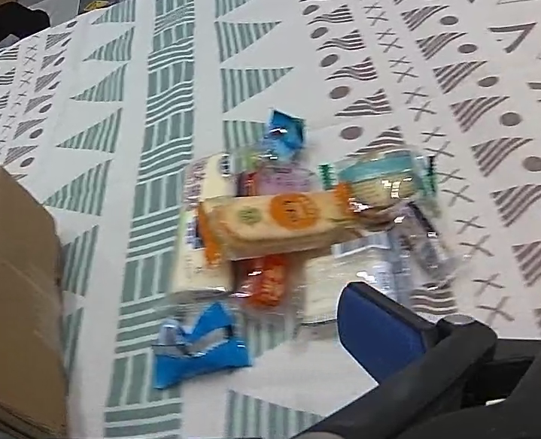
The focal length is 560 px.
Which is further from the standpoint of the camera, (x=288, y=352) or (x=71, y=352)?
(x=71, y=352)

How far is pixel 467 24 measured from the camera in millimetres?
470

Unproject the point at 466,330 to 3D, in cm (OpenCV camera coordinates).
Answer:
(3.5, 2.0, 9.3)

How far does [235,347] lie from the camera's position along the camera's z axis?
340 mm

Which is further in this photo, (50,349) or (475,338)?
(50,349)

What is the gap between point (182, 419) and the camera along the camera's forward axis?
12.99 inches

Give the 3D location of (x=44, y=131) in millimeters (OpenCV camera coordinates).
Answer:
(-246, -94, 575)

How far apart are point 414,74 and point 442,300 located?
0.21 m

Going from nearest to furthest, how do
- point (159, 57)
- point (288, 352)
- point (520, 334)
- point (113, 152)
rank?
point (520, 334), point (288, 352), point (113, 152), point (159, 57)

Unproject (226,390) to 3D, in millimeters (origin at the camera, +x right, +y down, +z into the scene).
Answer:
(-24, 106, 337)

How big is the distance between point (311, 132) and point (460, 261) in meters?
0.17

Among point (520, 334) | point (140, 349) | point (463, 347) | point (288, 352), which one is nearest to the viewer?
point (463, 347)

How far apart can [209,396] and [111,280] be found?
133 millimetres

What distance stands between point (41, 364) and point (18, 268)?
0.07 metres

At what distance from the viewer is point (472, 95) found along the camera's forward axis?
0.42 metres

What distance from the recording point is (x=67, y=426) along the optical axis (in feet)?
1.13

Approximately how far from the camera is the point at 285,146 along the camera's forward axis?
0.43 metres

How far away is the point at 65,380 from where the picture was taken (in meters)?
0.36

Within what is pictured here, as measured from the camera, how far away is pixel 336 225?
0.36 metres

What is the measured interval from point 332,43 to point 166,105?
175 mm

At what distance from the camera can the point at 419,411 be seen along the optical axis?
0.07 meters

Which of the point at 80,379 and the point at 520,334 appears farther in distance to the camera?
the point at 80,379

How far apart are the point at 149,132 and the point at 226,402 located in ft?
0.96
